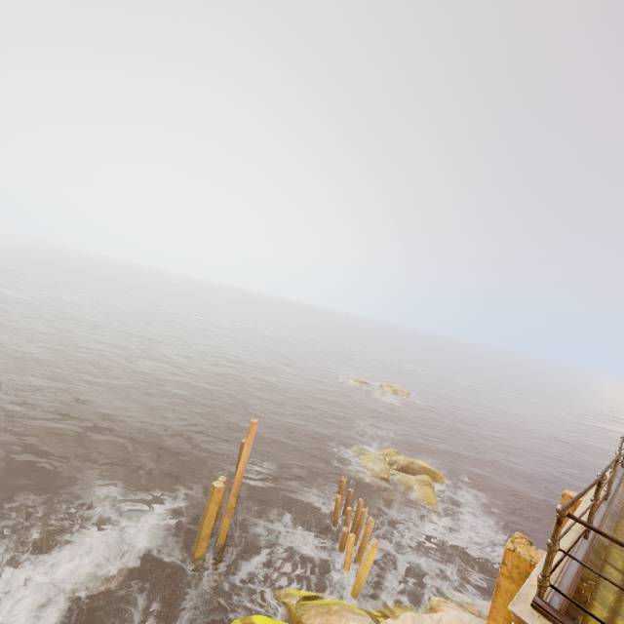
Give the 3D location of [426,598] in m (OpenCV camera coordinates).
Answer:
(4.84, 12.08, 13.17)

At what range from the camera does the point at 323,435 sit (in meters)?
27.7

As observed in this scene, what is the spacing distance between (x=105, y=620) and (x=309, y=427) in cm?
1997

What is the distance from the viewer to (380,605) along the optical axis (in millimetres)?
11484

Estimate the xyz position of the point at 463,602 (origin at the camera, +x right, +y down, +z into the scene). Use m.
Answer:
(6.07, 11.61, 12.49)

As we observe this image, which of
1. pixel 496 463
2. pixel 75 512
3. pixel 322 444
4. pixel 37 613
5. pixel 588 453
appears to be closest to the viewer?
pixel 37 613

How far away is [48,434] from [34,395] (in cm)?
629

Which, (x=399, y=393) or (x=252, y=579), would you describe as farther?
(x=399, y=393)

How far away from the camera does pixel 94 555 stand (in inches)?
449

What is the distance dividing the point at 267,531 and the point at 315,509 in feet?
11.2

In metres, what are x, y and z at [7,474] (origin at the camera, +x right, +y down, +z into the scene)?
(-14.50, 7.73, 14.85)

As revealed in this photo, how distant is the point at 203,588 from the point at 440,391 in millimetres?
57390

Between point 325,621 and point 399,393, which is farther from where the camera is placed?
point 399,393

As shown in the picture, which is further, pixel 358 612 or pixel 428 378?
pixel 428 378

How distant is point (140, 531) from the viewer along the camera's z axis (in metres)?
13.0

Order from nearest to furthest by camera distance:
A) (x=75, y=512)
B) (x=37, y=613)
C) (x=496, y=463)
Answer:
(x=37, y=613) → (x=75, y=512) → (x=496, y=463)

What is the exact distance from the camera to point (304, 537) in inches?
601

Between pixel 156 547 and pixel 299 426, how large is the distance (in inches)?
647

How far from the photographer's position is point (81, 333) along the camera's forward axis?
137 ft

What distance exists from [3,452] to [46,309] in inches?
1791

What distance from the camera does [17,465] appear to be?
15.6 m

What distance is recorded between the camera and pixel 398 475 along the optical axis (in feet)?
70.1

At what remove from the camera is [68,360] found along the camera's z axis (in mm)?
31297
